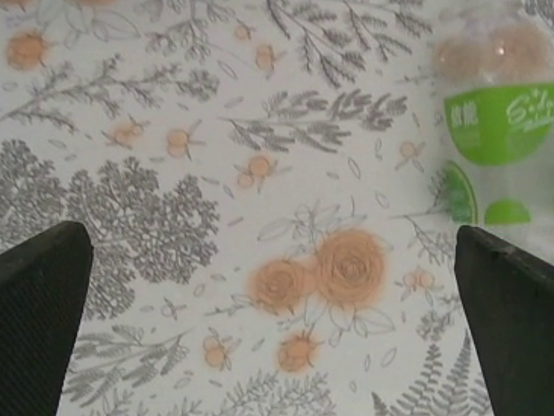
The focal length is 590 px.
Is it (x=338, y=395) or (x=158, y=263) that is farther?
(x=338, y=395)

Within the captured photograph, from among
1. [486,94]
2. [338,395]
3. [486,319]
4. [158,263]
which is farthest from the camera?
[338,395]

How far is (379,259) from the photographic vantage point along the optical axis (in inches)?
13.78

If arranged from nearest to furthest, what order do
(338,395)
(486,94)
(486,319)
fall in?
(486,319)
(486,94)
(338,395)

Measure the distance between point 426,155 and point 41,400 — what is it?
27.8 cm

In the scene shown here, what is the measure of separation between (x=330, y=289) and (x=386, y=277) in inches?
1.36

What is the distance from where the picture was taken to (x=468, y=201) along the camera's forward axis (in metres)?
0.32

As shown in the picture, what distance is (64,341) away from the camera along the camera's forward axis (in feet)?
0.44

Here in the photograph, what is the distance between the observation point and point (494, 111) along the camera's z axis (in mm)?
303

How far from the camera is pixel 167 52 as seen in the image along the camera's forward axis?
322 mm

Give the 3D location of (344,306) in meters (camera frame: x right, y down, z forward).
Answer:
(0.039, 0.056, 0.346)

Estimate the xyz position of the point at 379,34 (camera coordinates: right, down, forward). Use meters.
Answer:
(0.061, -0.104, 0.347)

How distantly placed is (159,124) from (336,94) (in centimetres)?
10.3

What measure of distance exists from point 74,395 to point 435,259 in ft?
0.71

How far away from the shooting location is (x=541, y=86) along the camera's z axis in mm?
304

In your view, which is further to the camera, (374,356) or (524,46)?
(374,356)

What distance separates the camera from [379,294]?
0.35 m

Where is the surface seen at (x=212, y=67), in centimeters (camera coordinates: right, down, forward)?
(-3.6, -7.9, 32.7)

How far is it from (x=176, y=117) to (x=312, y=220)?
0.316 feet

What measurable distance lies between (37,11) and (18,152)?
7.6 cm

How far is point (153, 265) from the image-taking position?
12.73 inches

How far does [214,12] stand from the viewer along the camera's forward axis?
12.87 inches

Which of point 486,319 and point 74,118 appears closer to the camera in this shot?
point 486,319
